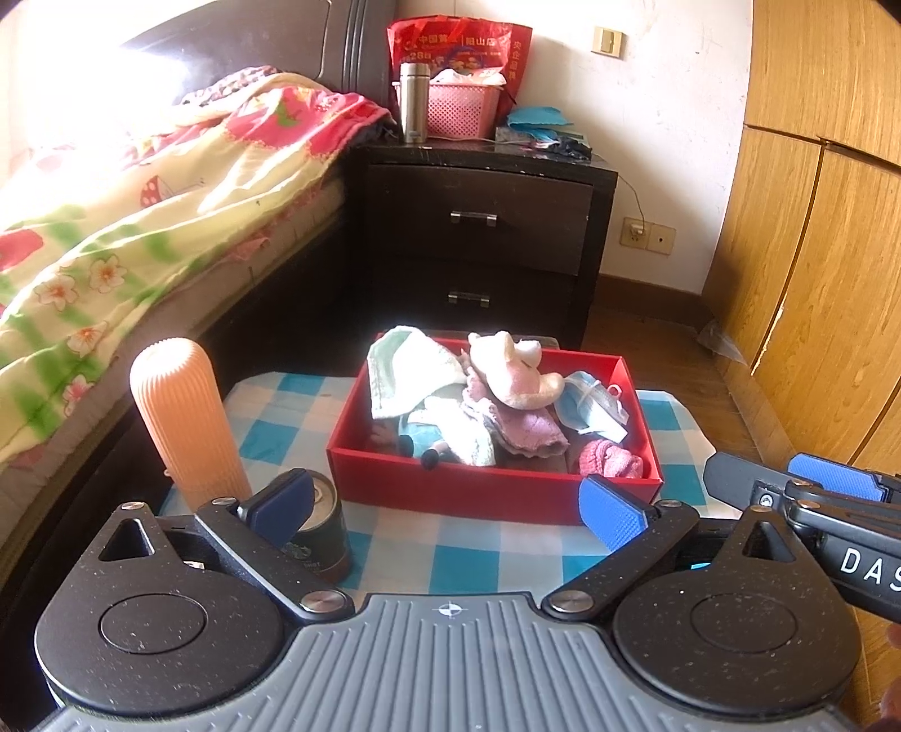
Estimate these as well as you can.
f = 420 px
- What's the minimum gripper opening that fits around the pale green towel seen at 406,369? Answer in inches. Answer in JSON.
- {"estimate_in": 3.0}
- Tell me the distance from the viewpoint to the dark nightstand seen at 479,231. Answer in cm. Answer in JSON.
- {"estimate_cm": 79.9}
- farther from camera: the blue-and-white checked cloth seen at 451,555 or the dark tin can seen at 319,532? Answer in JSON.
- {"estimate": "blue-and-white checked cloth"}
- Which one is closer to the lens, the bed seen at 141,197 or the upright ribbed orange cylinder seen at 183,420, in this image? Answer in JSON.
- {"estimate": "upright ribbed orange cylinder"}
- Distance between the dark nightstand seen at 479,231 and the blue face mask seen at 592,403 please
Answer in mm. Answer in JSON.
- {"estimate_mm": 541}
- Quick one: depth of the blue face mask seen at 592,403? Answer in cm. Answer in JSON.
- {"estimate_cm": 36.7}
